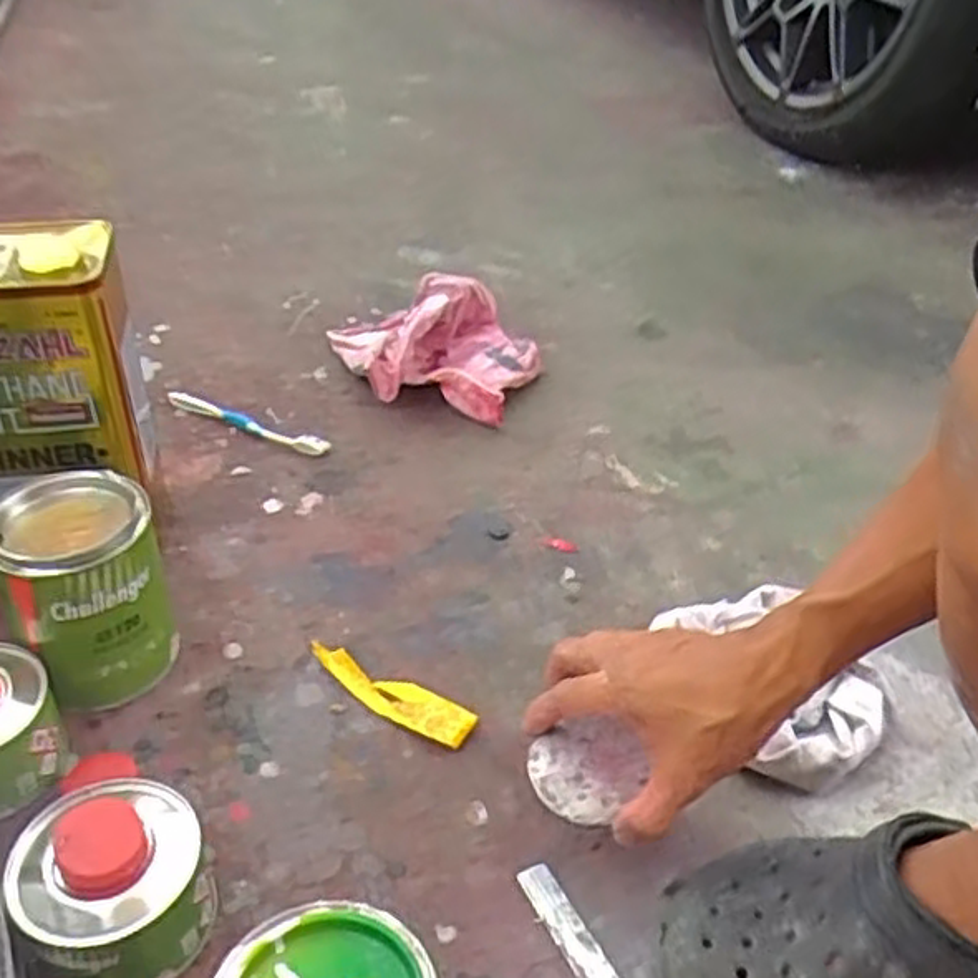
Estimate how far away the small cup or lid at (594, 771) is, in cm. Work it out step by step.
Opposite edges: (526, 768), (648, 768)
True span across the line of sight: about 7.4 cm
Span in pixels = 648 - 526 = 122 px
Focal length: about 1010 px
Depth = focal length * true span / span in pixels = 1010 * 7.4 / 122 = 61.3 cm
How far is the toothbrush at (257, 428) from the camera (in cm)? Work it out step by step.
Opposite edges: (166, 397), (329, 452)
True span across the line of sight: about 16.7 cm
Span in pixels = sqrt((329 - 166)^2 + (452 - 397)^2) = 172 px
Depth = focal length * true span / span in pixels = 1010 * 16.7 / 172 = 98.1 cm
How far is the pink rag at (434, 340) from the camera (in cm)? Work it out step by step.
Opposite edges: (327, 332), (541, 369)
True span across the line of sight: about 22.6 cm
Span in pixels = sqrt((541 - 327)^2 + (369 - 332)^2) = 217 px
Depth = focal length * true span / span in pixels = 1010 * 22.6 / 217 = 105.2 cm
